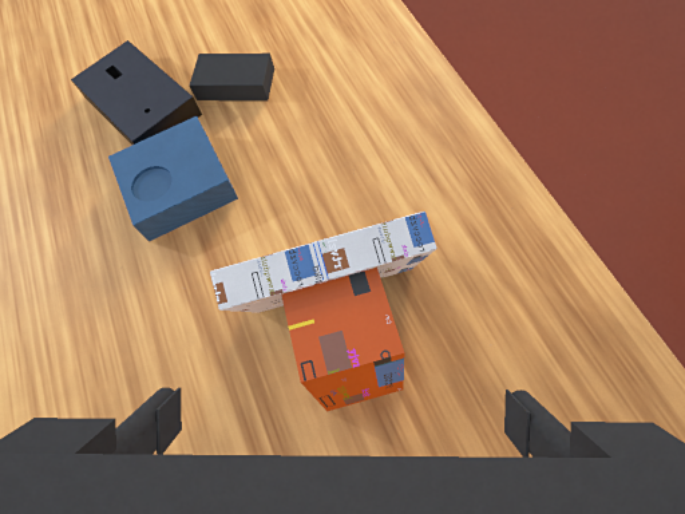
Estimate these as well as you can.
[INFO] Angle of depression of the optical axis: 64°
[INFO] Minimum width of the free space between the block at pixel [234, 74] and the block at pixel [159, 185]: 43mm
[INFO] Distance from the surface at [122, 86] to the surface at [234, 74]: 108mm
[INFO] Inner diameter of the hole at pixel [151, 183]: 35mm
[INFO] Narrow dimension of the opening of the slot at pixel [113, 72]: 9mm
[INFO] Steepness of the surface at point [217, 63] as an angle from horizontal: 0°
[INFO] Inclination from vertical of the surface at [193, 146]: 90°
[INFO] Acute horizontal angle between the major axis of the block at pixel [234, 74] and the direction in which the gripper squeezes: 5°
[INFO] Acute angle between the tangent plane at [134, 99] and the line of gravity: 90°
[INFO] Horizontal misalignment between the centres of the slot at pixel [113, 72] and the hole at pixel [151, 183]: 148mm
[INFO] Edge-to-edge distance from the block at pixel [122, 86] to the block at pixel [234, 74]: 7mm
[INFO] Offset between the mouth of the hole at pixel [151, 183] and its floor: 3mm
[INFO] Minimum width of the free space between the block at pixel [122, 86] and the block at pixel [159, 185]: 8mm
